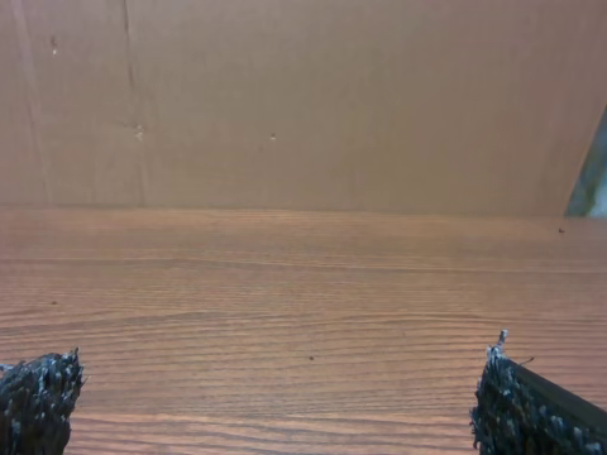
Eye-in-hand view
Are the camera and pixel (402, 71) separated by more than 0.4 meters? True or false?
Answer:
true
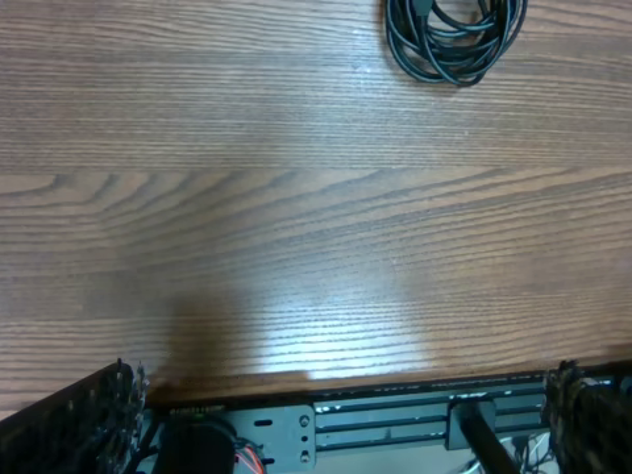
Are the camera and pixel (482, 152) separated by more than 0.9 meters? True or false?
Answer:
false
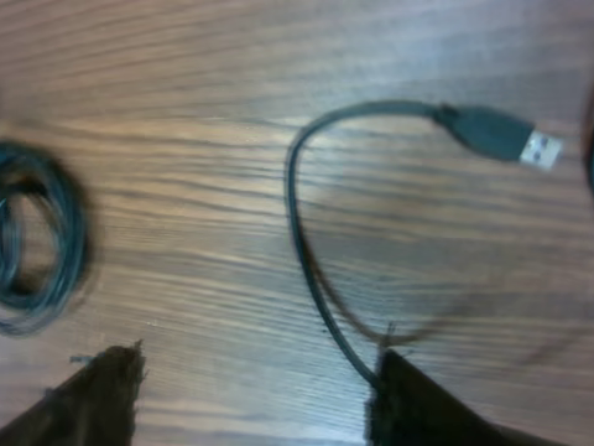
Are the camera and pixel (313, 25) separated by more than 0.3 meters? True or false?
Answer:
false
